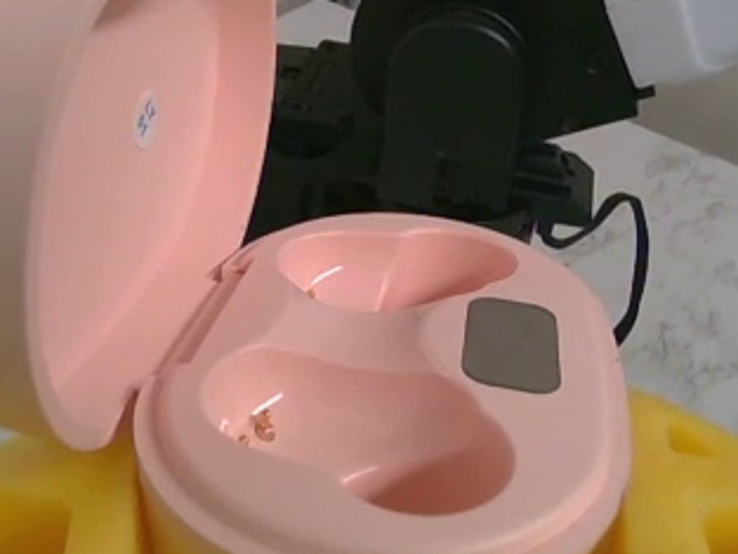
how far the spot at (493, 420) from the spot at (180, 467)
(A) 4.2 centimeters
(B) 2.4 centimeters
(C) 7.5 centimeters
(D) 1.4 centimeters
B
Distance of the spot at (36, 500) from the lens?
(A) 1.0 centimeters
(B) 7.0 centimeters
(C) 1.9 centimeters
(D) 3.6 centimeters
B
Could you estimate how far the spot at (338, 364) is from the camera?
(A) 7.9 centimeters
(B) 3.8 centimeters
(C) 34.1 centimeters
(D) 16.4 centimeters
A
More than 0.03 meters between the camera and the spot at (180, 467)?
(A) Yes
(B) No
A
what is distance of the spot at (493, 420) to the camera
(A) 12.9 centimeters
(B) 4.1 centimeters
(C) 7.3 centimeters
C
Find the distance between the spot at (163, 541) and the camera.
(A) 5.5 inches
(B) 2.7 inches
B
